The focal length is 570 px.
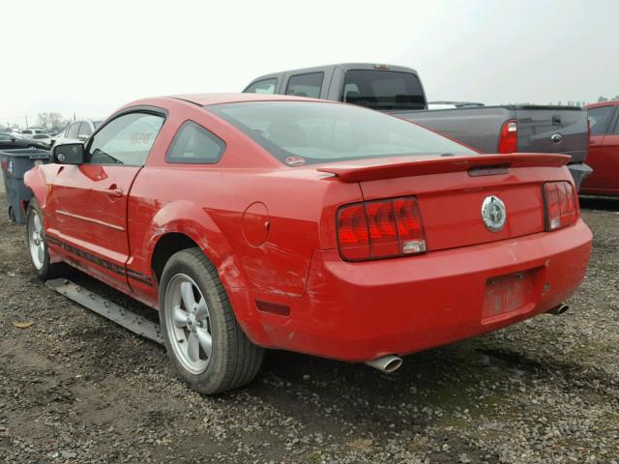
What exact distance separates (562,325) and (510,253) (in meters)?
1.58

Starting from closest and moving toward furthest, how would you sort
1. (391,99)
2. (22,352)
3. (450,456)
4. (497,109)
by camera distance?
(450,456) → (22,352) → (497,109) → (391,99)

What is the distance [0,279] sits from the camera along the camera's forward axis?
5.00m

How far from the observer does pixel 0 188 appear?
564 inches

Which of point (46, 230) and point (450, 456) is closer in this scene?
point (450, 456)

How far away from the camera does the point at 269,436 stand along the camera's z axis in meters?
2.46

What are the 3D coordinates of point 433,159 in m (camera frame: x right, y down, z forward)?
(0.49, -0.28, 2.23)

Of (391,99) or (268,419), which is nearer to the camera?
(268,419)

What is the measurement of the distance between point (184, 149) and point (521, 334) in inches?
90.1

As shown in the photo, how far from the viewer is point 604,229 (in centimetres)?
692

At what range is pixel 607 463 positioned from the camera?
2.17 m

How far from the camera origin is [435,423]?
250cm

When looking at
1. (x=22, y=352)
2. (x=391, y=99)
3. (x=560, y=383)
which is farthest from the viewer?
(x=391, y=99)

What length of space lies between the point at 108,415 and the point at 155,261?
85cm

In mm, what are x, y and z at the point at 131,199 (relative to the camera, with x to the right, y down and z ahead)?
(-1009, -183, 3232)

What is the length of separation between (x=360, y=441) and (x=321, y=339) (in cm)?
51

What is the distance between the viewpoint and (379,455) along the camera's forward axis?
89.7 inches

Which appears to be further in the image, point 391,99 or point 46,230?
point 391,99

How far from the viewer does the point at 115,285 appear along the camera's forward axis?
3691mm

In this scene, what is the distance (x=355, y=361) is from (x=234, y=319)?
0.66 meters

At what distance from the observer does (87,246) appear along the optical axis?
150 inches

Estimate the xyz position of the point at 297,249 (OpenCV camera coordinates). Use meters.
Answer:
(-0.05, 0.07, 2.20)

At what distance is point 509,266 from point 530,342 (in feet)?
4.10
